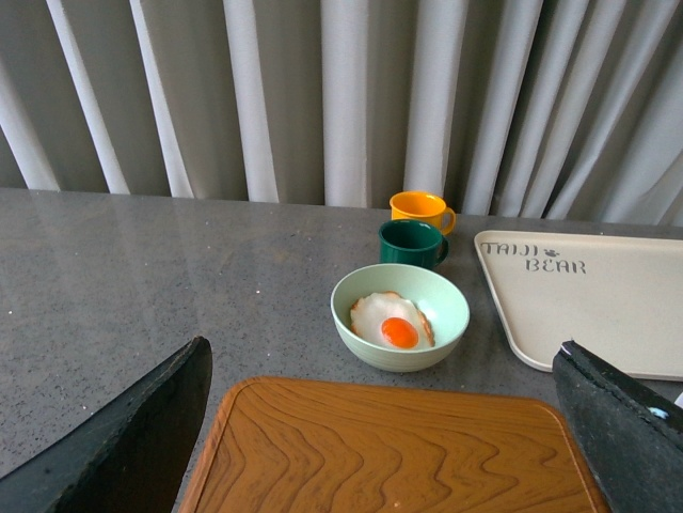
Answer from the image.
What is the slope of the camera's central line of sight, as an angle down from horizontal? 32 degrees
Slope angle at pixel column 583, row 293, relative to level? 1 degree
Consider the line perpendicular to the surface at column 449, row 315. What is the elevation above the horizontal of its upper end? 24 degrees
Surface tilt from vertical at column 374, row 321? 79 degrees
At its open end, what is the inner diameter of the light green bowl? 12.9 centimeters
